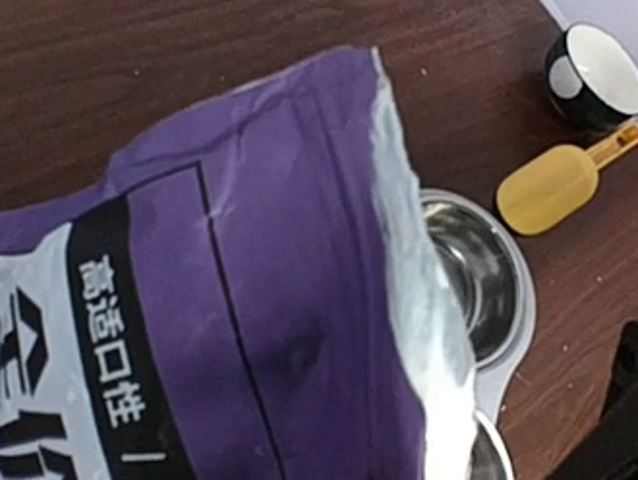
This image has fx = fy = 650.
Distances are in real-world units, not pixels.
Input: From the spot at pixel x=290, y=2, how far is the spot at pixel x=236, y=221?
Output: Approximately 45 cm.
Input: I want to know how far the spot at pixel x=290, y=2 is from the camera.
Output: Approximately 53 cm.
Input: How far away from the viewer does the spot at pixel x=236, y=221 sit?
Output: Approximately 13 cm.
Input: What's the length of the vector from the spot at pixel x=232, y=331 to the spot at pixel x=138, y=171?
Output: Approximately 4 cm.
